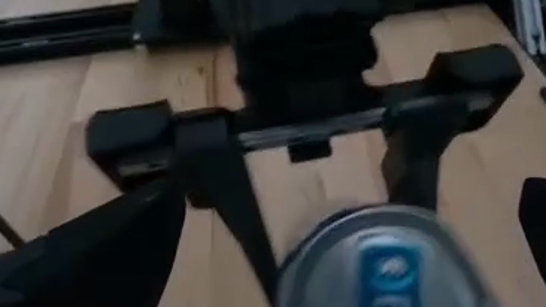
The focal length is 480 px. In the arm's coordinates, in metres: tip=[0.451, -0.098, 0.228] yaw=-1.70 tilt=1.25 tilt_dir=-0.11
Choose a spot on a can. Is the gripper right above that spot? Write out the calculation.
Can: pixel (385, 304)
Spot straight below the gripper: (358, 256)
Offset right in the picture ~ 0.006 m
Offset up in the picture ~ -0.010 m
Picture right, in the arm's axes = (cos(yaw), sin(yaw)) = (cos(-1.70), sin(-1.70)) = (-0.129, -0.992)
Picture up, in the arm's axes = (-sin(yaw), cos(yaw)) = (0.992, -0.129)
Move = offset right * picture right + offset up * picture up = 0.006 * (-0.129, -0.992) + (-0.010) * (0.992, -0.129) = (-0.011, -0.005) m
Goal = tip + move = (0.451, -0.098) + (-0.011, -0.005) = (0.440, -0.103) m
Distance to move = sqrt((-0.011)**2 + (-0.005)**2) = 0.012 m
Lined up (within 0.02 m)? 0.012 < 0.02, so yes
